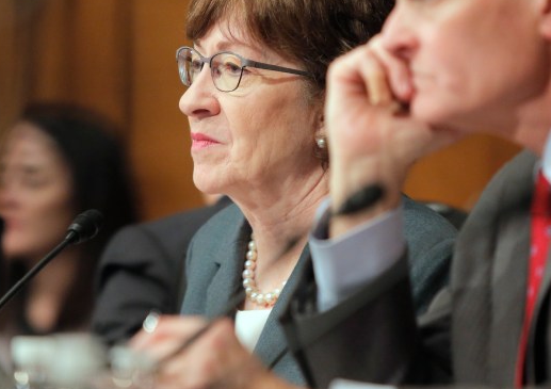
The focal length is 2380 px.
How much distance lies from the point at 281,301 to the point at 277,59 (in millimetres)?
536

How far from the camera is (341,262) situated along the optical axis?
3230mm

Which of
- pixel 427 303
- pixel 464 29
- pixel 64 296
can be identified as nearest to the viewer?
pixel 464 29

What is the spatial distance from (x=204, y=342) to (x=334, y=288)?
0.46 meters

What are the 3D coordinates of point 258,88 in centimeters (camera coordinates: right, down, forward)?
(-3, -21, 477)

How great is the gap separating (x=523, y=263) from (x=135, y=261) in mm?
4199

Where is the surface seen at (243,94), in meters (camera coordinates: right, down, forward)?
(-0.06, -0.20, 4.77)

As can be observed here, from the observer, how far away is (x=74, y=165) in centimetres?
889

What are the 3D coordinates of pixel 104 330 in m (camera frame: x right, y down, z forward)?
(-0.52, 0.42, 7.35)

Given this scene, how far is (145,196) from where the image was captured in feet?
31.8

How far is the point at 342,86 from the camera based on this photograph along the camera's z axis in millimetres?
3627

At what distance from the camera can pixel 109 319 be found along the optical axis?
7322 millimetres

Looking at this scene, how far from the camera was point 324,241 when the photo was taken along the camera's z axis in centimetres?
329

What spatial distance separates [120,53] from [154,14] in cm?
21

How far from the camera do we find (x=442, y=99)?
3.15 metres

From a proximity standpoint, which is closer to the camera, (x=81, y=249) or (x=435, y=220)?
(x=435, y=220)

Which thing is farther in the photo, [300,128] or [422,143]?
[300,128]

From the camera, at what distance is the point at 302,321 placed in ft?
10.7

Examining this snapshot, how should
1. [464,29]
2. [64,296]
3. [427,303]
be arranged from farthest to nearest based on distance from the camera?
[64,296] → [427,303] → [464,29]

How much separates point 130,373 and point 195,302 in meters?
2.56

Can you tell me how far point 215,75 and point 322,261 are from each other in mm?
1663

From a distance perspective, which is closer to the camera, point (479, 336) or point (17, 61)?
point (479, 336)

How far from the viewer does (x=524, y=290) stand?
324 cm
